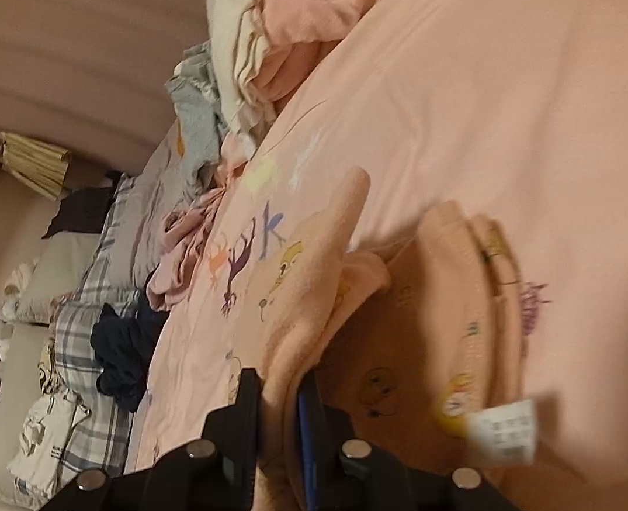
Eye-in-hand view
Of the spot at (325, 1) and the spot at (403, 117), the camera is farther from the spot at (325, 1).
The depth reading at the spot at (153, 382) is 0.653 metres.
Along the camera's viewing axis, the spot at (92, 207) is 1.325 metres out.
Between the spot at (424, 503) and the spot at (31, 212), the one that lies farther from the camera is the spot at (31, 212).
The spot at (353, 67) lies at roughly 0.348 metres from the camera.
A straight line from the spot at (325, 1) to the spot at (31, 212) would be 1.751 metres long.
